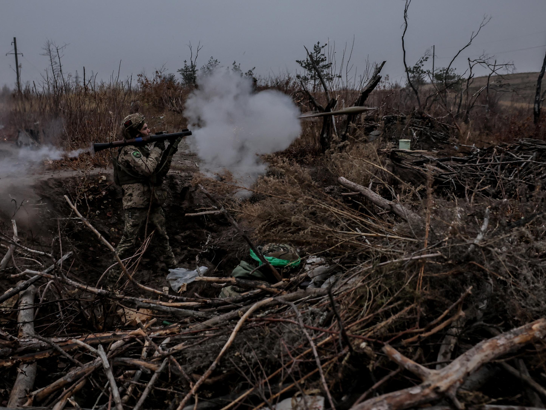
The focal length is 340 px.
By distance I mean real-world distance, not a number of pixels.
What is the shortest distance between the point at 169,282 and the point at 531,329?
3.74 meters

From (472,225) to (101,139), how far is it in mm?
7083

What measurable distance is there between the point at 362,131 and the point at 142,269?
4.90m

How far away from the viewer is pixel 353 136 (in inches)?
291

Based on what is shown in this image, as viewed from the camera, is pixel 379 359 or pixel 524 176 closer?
pixel 379 359

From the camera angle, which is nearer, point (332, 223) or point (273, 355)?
point (273, 355)

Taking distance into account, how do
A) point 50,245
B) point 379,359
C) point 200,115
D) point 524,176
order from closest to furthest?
point 379,359 < point 524,176 < point 50,245 < point 200,115

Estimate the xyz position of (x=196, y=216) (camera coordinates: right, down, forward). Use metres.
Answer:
(-1.40, 0.21, 6.02)

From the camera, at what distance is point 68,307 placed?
2.46m

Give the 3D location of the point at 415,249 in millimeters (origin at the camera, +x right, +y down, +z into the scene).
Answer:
(850, 269, 2116)

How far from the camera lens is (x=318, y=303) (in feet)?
6.78

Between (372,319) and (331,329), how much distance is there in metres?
0.25

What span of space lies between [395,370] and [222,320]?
0.95 metres

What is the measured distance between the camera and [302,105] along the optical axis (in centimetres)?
787

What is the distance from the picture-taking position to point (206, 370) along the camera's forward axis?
1790 mm

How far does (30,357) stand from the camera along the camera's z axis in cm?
189

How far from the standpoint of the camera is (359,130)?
686 centimetres

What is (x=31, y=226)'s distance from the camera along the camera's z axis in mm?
4602

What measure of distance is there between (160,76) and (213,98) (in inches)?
174

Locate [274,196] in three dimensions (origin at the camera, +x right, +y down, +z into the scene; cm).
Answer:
(0, -7, 288)

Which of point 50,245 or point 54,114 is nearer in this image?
point 50,245

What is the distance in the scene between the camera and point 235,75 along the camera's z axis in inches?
292

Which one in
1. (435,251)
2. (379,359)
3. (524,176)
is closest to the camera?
(379,359)
